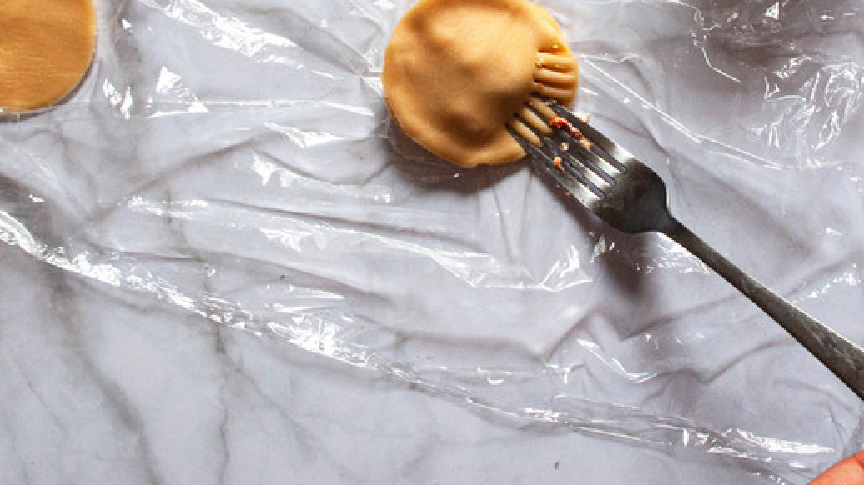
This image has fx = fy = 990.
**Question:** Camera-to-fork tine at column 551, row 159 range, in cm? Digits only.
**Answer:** 34.4

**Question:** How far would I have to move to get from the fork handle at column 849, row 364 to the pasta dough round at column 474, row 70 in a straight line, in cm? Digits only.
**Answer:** 15.6

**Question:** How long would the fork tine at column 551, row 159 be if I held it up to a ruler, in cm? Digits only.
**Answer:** 4.0

